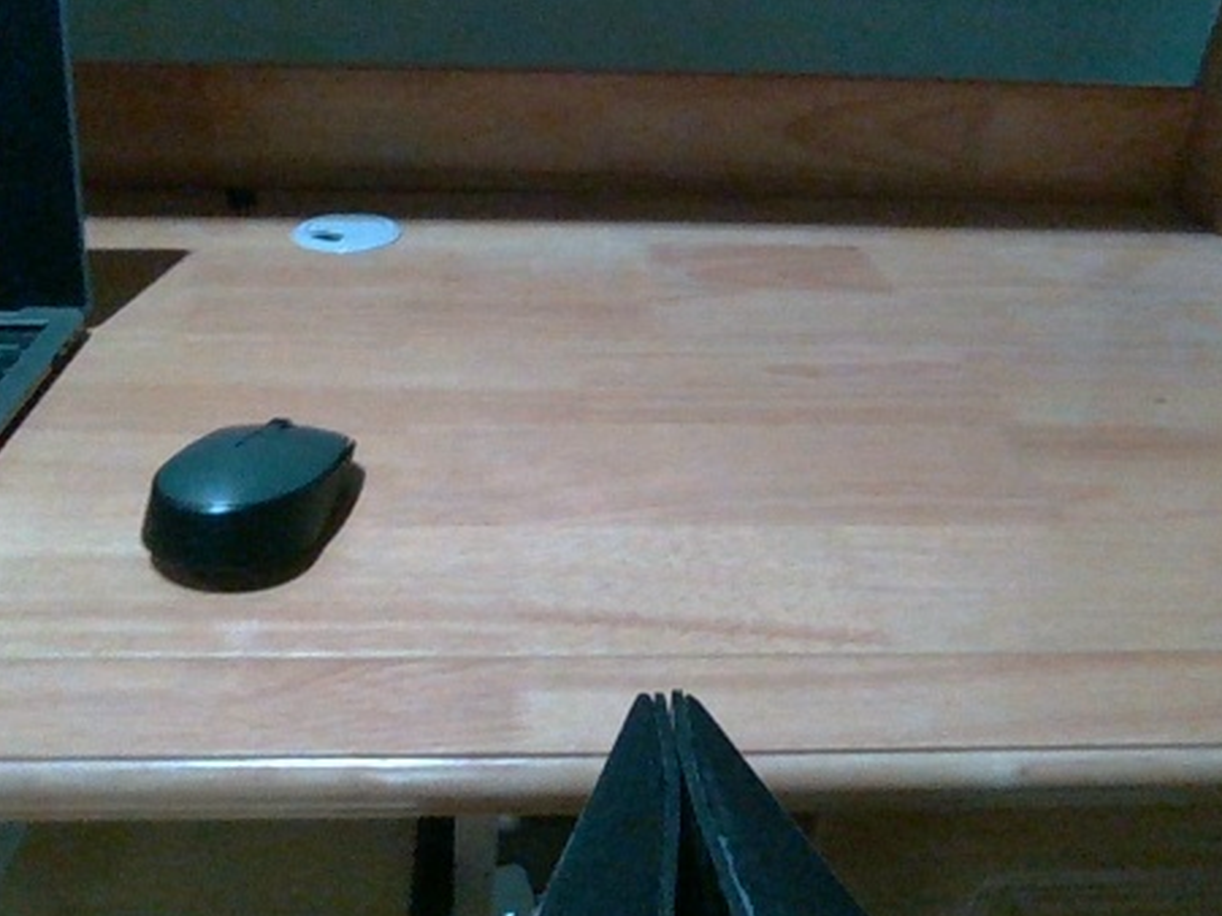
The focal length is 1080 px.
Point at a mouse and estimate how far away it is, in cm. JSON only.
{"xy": [245, 505], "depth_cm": 34.9}
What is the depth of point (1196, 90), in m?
0.712
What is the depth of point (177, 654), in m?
0.332
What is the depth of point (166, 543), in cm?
35.4
